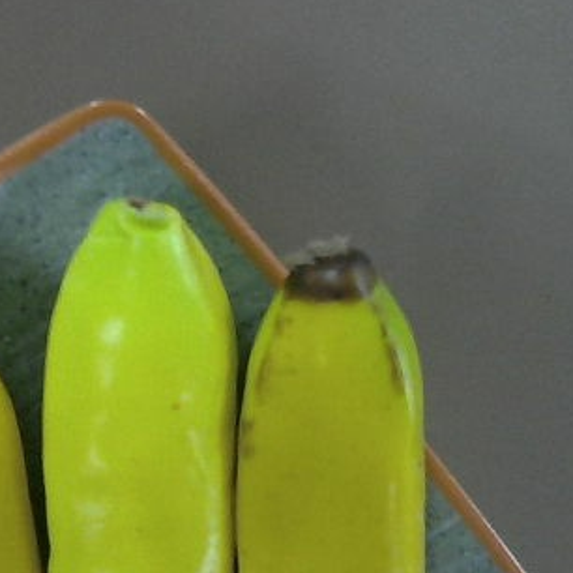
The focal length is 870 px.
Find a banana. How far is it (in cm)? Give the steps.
Pixel: (330, 431)
Edges: (238, 471), (424, 471)
Apparent size = 424 - 238 = 186 px
Physical size ~ 3.4 cm
Distance = focal length * physical size / apparent size = 870 * 3.4 / 186 = 15.9 cm
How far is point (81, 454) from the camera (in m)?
0.144
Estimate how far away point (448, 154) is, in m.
0.261
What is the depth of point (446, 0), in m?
0.261
